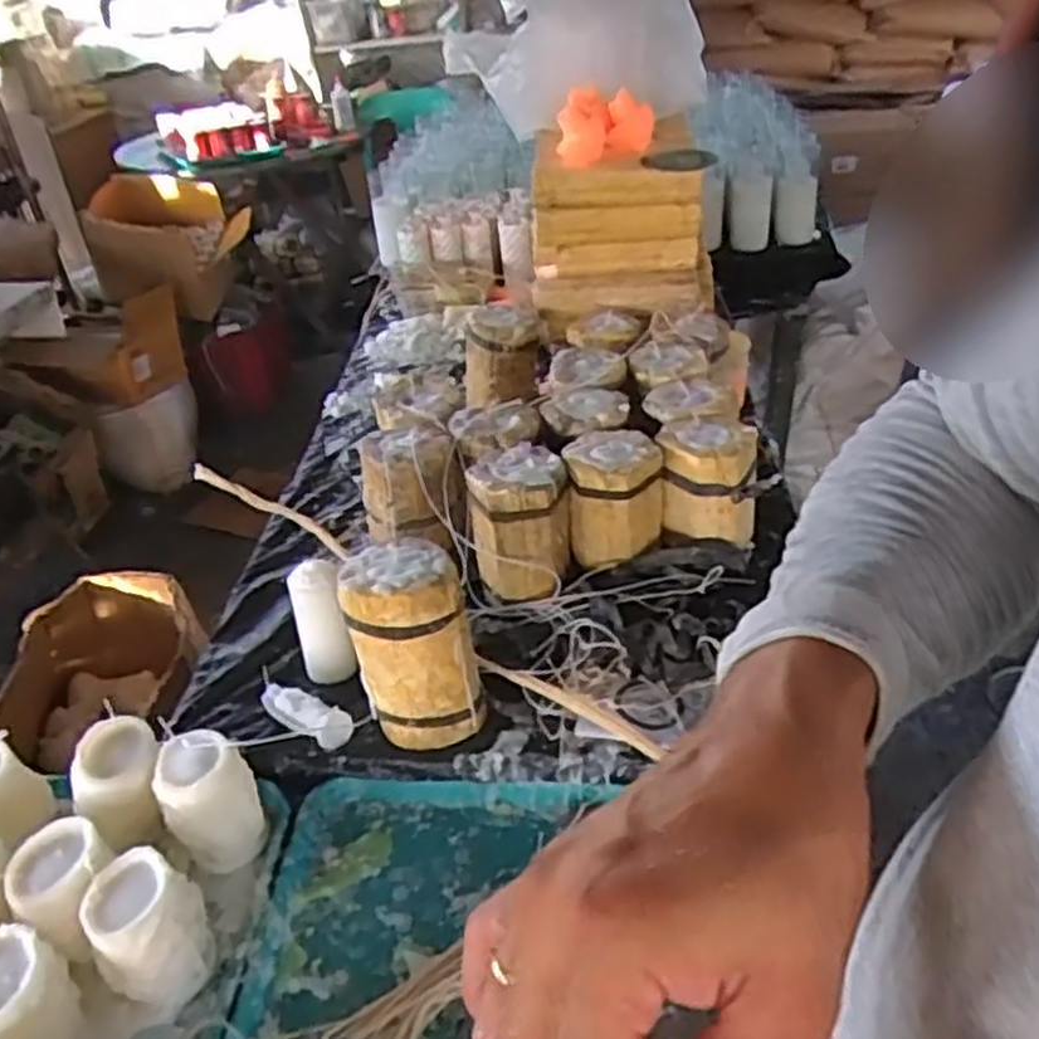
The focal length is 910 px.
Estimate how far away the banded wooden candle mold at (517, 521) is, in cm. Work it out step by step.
Edges: (514, 446), (528, 601)
True size ≈ 15.0 cm
Size in pixels = √((528 − 514)² + (601 − 446)²) = 156 px
Distance from the camera = focal length × true size ÷ size in pixels = 910 × 15.0 ÷ 156 = 87.5 cm
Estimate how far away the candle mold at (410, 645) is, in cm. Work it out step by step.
Edges: (390, 541), (431, 751)
True size ≈ 17.6 cm
Size in pixels = √((431 − 390)² + (751 − 541)²) = 214 px
Distance from the camera = focal length × true size ÷ size in pixels = 910 × 17.6 ÷ 214 = 74.8 cm
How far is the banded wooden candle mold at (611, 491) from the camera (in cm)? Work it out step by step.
Edges: (610, 430), (610, 567)
True size ≈ 13.4 cm
Size in pixels = 567 − 430 = 137 px
Distance from the camera = focal length × true size ÷ size in pixels = 910 × 13.4 ÷ 137 = 89.0 cm
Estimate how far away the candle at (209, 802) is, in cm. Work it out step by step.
Edges: (210, 729), (210, 874)
True size ≈ 11.3 cm
Size in pixels = 874 − 729 = 145 px
Distance from the camera = focal length × true size ÷ size in pixels = 910 × 11.3 ÷ 145 = 70.9 cm
